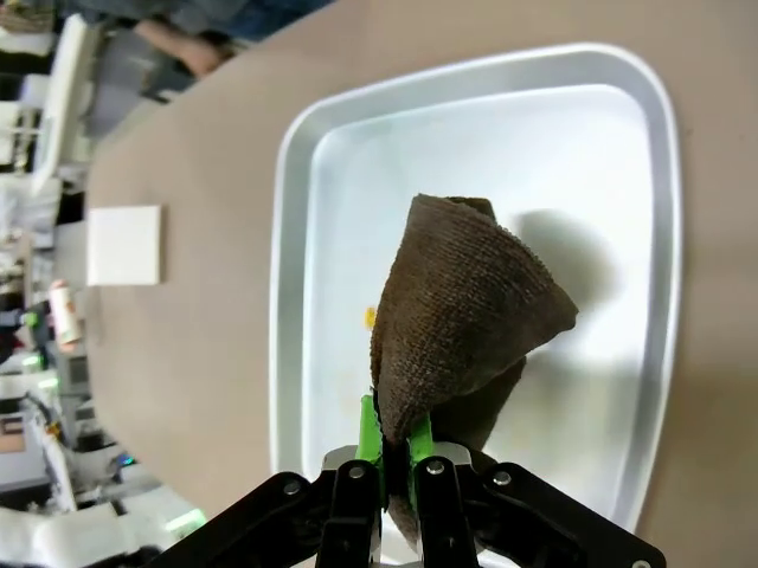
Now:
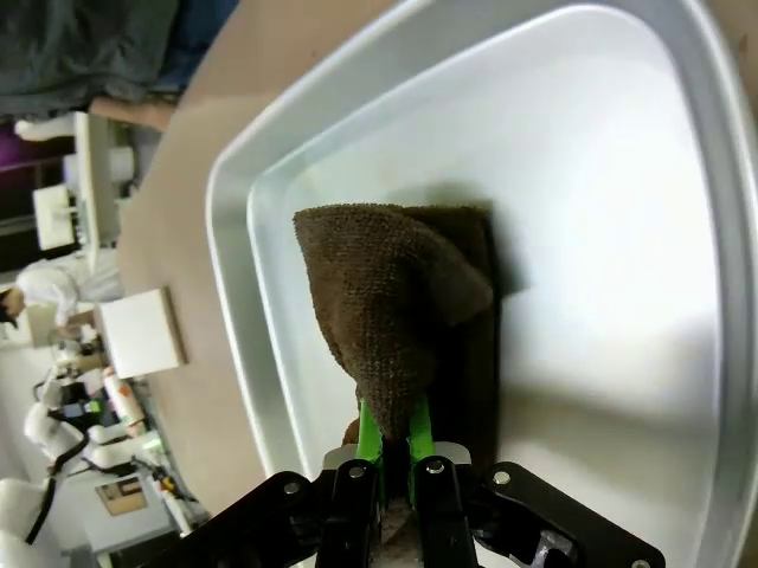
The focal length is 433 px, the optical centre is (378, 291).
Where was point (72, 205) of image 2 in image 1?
[20, 125]
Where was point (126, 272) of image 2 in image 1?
[96, 194]
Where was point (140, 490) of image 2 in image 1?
[21, 432]
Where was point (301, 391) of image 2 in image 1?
[324, 300]
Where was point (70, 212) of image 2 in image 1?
[15, 132]
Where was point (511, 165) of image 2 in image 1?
[551, 162]
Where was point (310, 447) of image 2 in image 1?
[316, 351]
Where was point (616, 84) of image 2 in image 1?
[620, 136]
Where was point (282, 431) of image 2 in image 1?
[293, 334]
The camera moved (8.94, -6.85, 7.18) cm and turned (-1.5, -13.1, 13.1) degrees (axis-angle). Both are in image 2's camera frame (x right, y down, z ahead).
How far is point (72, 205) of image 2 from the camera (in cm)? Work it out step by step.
Same point in image 1: (20, 125)
Lens distortion: too large to triangulate
Estimated depth ≈ 395.8 cm
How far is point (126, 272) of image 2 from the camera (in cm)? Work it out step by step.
Same point in image 1: (96, 194)
Lens distortion: too large to triangulate
Estimated depth ≈ 81.2 cm
